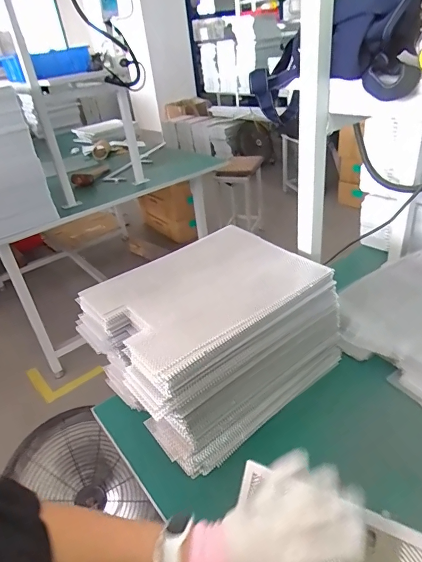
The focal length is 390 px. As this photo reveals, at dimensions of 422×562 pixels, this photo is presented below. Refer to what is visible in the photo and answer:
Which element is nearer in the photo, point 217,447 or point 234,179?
point 217,447

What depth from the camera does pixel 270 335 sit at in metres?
0.579

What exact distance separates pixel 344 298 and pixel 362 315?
6.1cm

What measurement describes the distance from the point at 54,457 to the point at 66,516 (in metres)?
0.766

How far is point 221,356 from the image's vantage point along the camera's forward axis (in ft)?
1.727

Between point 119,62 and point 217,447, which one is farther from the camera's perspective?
point 119,62

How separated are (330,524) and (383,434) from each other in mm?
401

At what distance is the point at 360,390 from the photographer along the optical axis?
72.4 centimetres

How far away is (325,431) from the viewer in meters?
0.742

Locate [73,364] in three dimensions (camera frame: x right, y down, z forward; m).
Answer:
(-0.645, 0.393, 1.849)

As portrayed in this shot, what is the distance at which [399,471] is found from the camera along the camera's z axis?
2.133ft

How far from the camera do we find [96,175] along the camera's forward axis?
193.1 centimetres

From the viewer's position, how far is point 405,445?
658mm

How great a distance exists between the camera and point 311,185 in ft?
2.100

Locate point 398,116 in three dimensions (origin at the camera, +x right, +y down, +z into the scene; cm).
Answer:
(40.4, -35.6, 85.0)

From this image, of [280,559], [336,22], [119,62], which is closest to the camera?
[280,559]

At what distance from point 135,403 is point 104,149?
185.7 cm

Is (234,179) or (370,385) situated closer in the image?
(370,385)

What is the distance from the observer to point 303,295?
60.8cm

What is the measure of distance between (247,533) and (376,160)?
82.4cm

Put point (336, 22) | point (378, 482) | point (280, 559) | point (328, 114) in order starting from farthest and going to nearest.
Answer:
point (378, 482), point (328, 114), point (336, 22), point (280, 559)

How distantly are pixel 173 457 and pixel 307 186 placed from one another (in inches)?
18.38

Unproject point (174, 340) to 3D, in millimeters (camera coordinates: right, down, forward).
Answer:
(-56, 89, 593)
